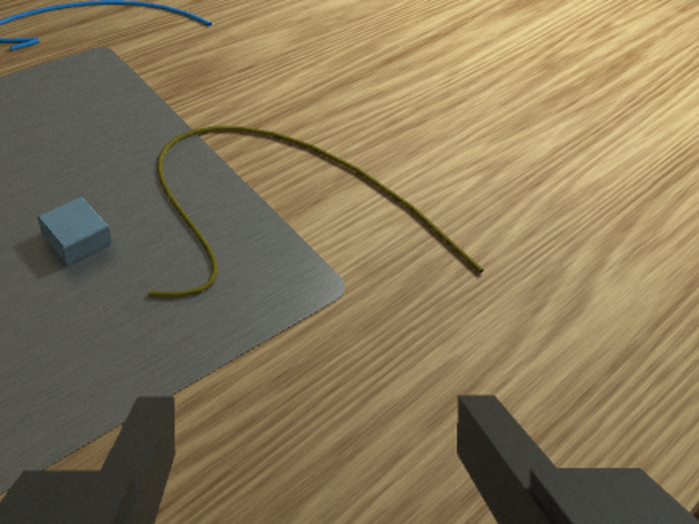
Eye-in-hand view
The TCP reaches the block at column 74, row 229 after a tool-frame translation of 12.5 centimeters to the left, 0.9 centimeters up and 26.1 centimeters forward.
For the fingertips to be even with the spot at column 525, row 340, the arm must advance 23.2 centimeters.
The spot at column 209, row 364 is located 22.3 centimeters from the end effector's fingertips.
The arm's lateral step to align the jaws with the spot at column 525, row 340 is 13.1 centimeters to the right.
